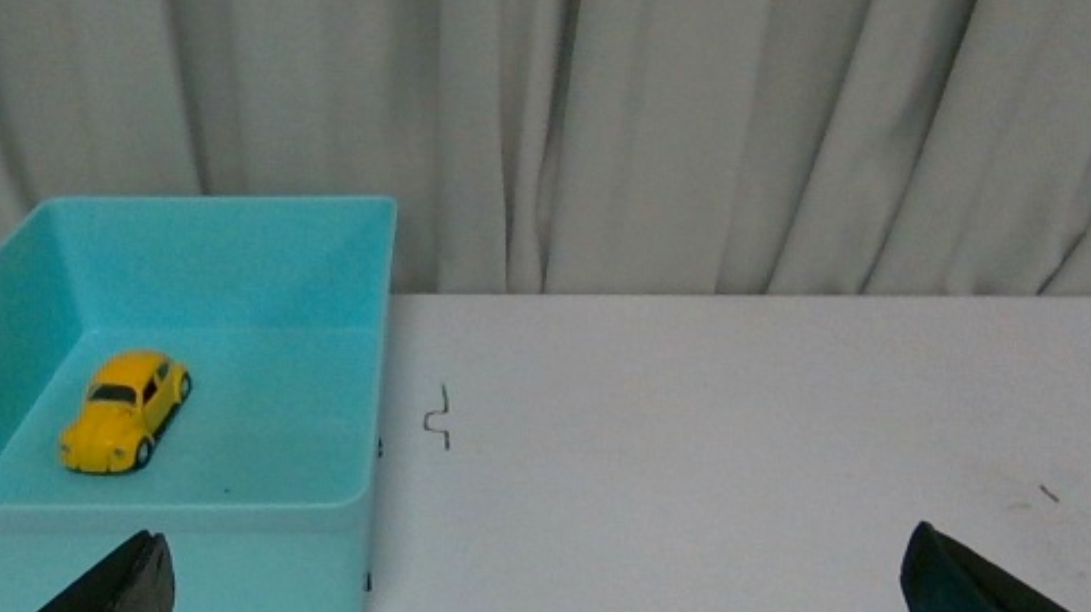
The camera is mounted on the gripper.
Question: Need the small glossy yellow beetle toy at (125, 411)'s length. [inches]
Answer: Around 3.1 inches long.

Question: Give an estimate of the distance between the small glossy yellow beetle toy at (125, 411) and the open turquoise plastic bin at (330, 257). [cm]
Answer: Roughly 18.2 centimetres in a straight line.

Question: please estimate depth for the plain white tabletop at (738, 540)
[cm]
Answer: Around 47.7 centimetres.

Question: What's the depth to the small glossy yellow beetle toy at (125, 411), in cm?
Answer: The depth is 48.9 centimetres.

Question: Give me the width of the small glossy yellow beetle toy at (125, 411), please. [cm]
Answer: It's about 4.3 centimetres across.

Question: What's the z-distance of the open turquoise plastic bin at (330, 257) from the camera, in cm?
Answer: The camera is 61.1 centimetres from the open turquoise plastic bin at (330, 257).

